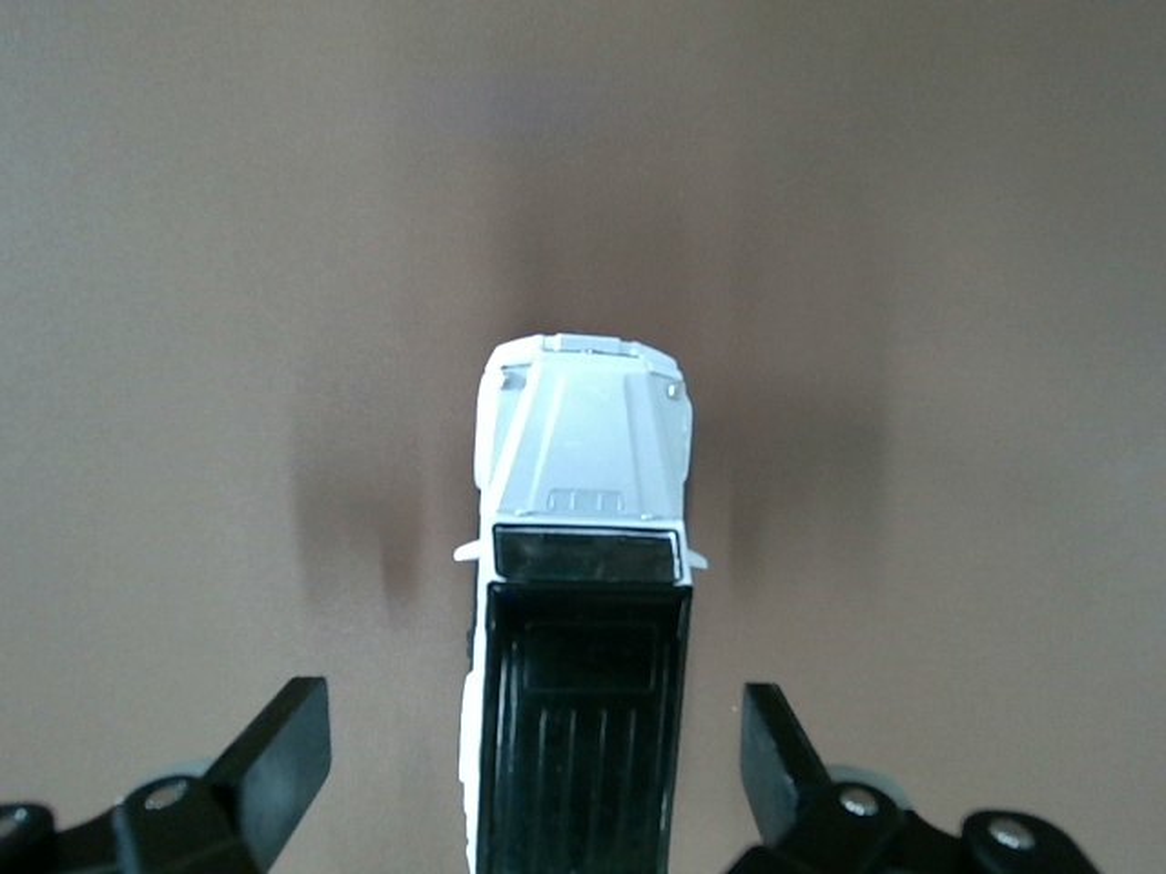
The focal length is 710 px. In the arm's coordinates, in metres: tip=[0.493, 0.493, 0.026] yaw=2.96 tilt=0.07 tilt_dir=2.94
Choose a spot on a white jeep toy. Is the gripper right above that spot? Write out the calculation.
White jeep toy: at (580, 638)
Spot straight below the gripper: (541, 696)
Offset right in the image ≈ 0.008 m
Offset up in the image ≈ 0.022 m
Image right, in the arm's axes = (cos(yaw), sin(yaw)) = (cos(2.96), sin(2.96)) = (-0.984, 0.181)
Image up, in the arm's axes = (-sin(yaw), cos(yaw)) = (-0.181, -0.984)
Move = offset right × image right + offset up × image up = 0.008 × (-0.984, 0.181) + 0.022 × (-0.181, -0.984) = (-0.012, -0.020) m
Target = tip + move = (0.493, 0.493) + (-0.012, -0.020) = (0.481, 0.473) m
Distance to move = √((-0.012)² + (-0.020)²) = 0.023 m
Lined up (within 0.02 m)? 0.023 ≥ 0.02, so no
